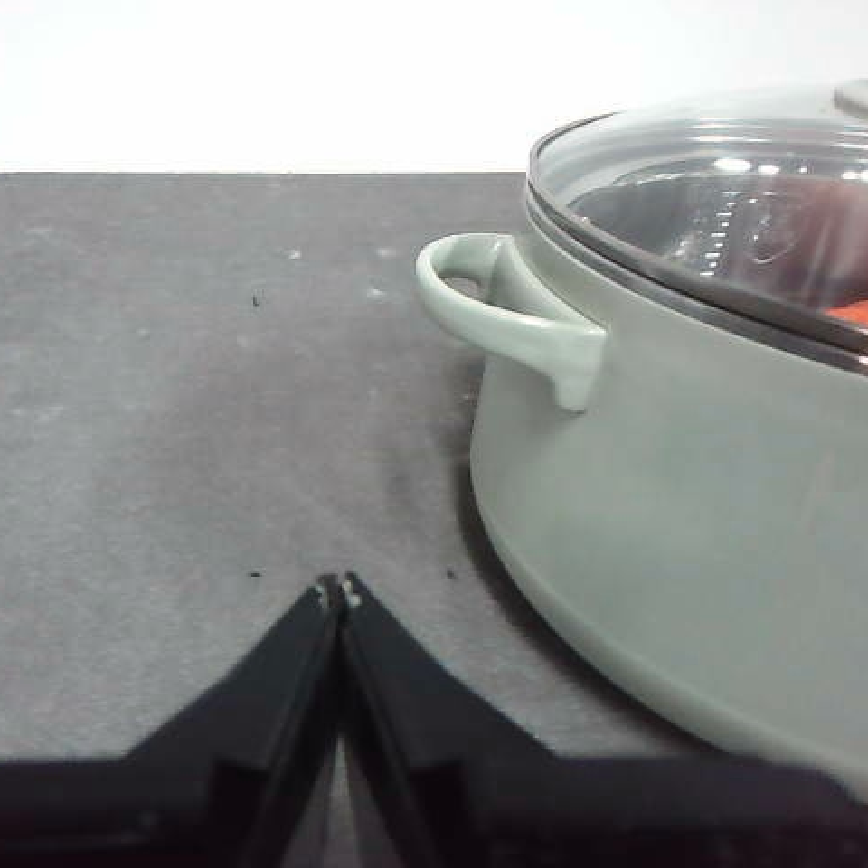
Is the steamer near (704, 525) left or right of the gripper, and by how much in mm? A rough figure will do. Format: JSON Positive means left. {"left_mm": -92}
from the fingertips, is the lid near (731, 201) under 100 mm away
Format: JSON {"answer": false}
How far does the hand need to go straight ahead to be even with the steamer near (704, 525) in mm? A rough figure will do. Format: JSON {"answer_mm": 71}
